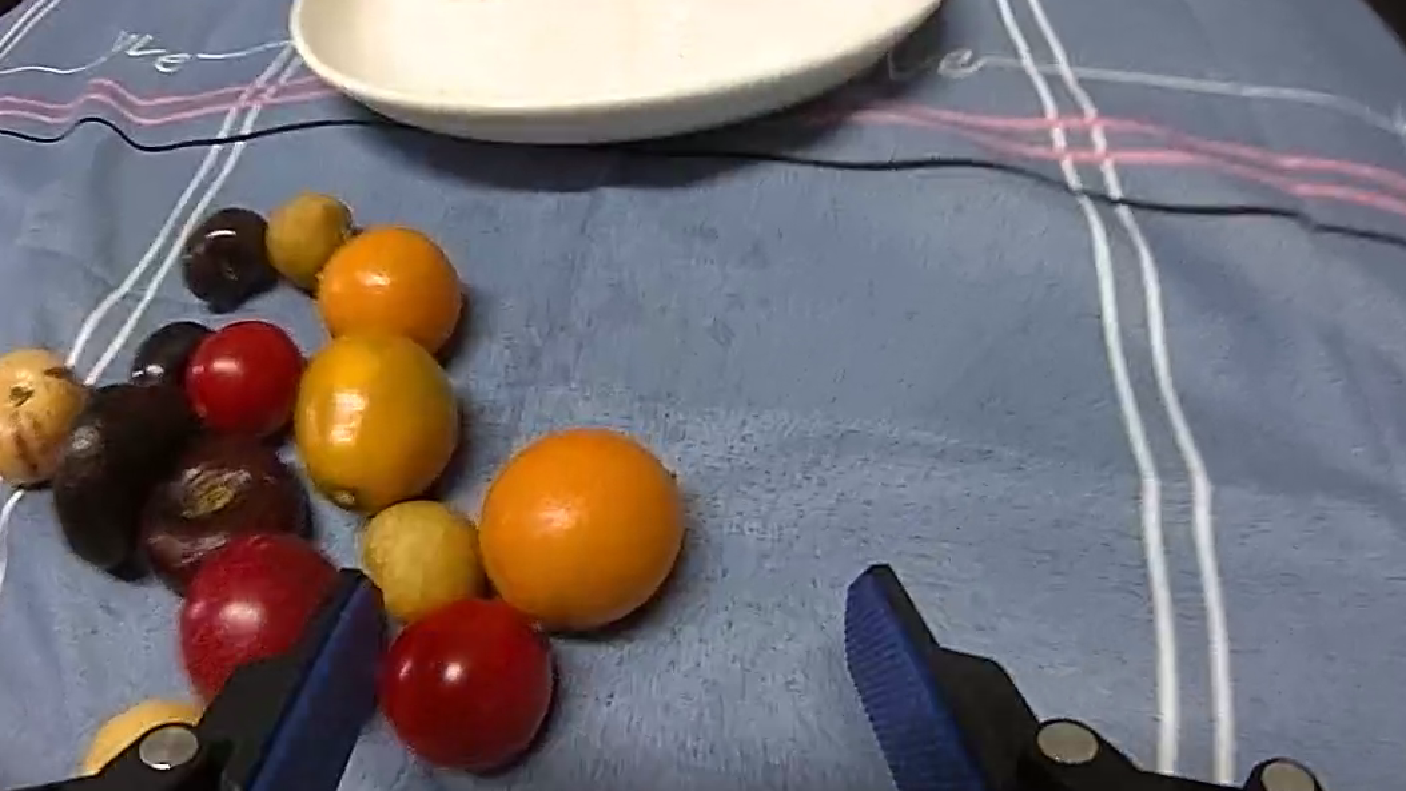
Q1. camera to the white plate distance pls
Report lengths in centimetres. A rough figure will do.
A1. 28 cm

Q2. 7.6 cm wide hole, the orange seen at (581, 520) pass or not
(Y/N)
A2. Y

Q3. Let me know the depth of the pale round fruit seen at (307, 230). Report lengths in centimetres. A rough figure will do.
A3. 22 cm

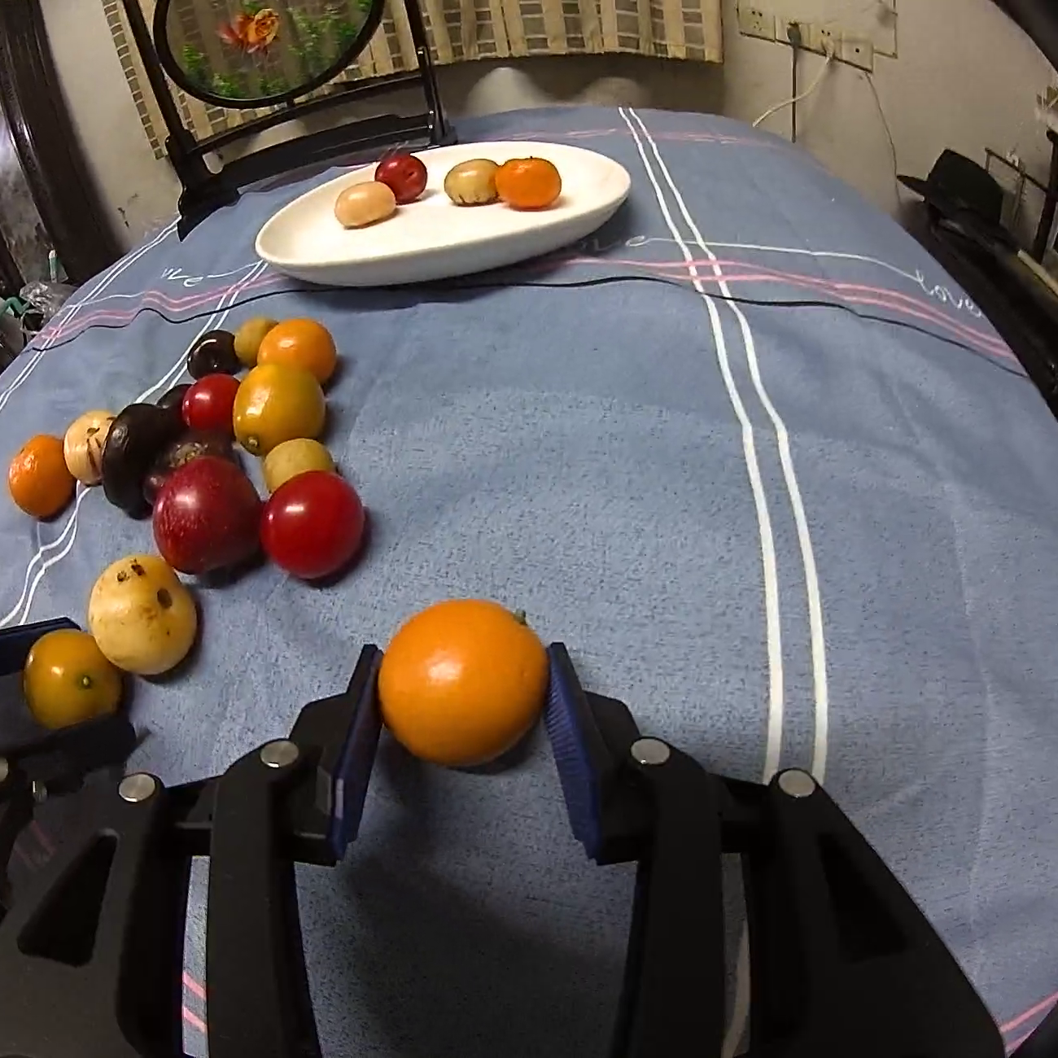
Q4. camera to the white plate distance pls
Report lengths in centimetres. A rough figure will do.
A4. 20 cm

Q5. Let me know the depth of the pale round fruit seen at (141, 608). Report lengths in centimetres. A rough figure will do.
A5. 13 cm

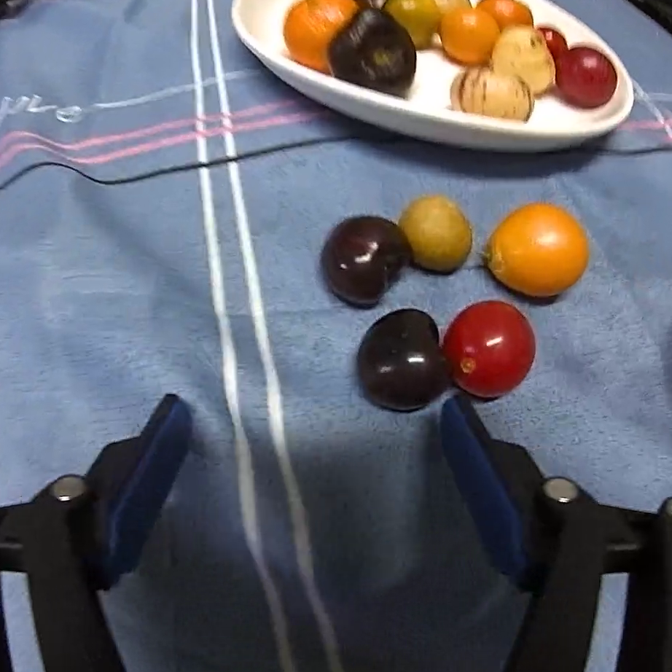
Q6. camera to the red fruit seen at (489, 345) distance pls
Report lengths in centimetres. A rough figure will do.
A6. 13 cm

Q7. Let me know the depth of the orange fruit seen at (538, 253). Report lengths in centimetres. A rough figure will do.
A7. 14 cm

